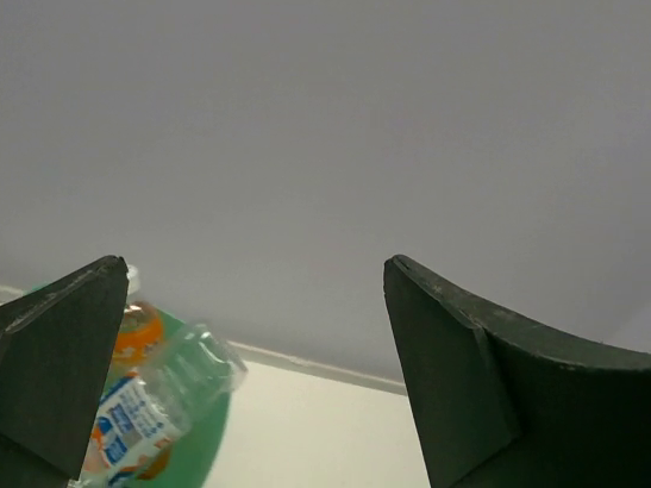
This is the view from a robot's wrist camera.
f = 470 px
Q1. Along the gripper's pointing direction, how far is the fingertip plane from the bottle at pixel [166, 394]? Answer in meters.
A1. Approximately 0.04 meters.

Q2. Tell me the sideways distance I'd have to cover to line up with the bottle at pixel [166, 394]. Answer in meters.
A2. Left: 0.08 meters.

